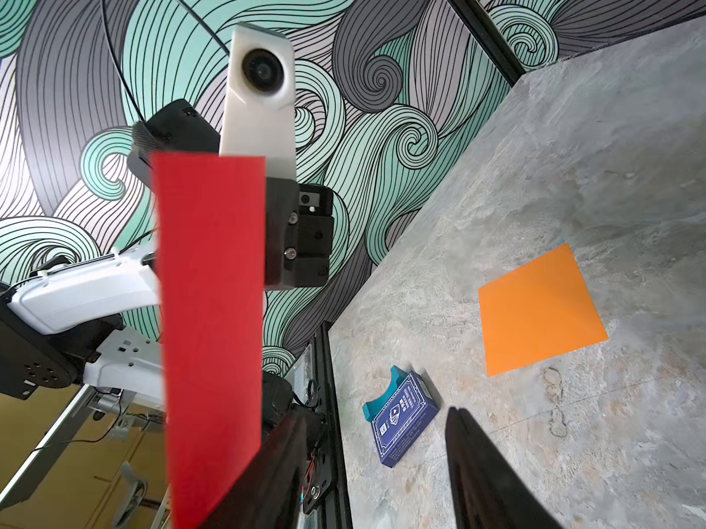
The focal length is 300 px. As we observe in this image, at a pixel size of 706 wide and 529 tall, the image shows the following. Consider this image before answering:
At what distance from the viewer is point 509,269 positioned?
36.3 cm

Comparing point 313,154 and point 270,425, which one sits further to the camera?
point 313,154

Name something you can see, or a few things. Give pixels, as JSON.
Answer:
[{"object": "paper", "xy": [209, 321]}]

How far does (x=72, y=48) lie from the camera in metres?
0.559

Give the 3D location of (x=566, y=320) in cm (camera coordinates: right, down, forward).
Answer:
(20.2, 4.9, 26.9)

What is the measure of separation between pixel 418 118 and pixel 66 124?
0.706 metres

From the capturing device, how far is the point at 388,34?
24.30 inches

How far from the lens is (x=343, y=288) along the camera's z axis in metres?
0.789

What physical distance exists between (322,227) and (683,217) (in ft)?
0.984

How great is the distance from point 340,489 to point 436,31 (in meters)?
0.815

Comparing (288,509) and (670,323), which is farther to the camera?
(670,323)

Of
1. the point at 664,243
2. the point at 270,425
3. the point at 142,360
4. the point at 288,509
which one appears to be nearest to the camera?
the point at 288,509

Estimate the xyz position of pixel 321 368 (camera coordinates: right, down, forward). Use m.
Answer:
(-0.065, 0.211, 0.654)

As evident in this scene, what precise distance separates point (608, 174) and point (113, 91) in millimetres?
814

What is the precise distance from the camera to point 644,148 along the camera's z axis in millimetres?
291

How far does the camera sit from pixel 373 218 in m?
0.740

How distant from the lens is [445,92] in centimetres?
67.0

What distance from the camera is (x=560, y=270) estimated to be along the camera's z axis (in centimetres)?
30.2
